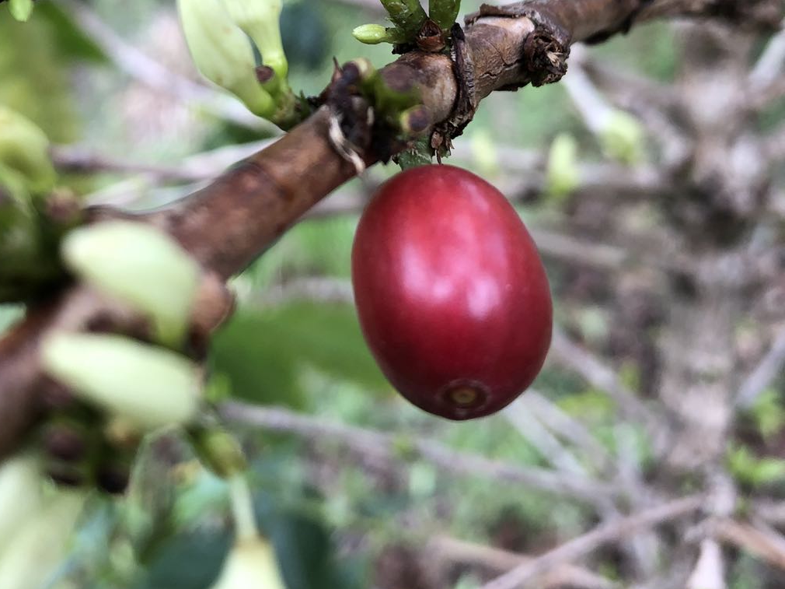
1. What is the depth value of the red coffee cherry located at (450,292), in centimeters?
Approx. 7.6 centimeters.
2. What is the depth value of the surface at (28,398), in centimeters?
Approx. 5.7 centimeters.
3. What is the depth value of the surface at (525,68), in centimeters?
Approx. 8.2 centimeters.
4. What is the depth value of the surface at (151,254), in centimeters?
Approx. 5.8 centimeters.
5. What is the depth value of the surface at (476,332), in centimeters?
Approx. 7.6 centimeters.
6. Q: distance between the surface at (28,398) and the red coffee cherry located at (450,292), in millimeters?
Approx. 29 millimeters.
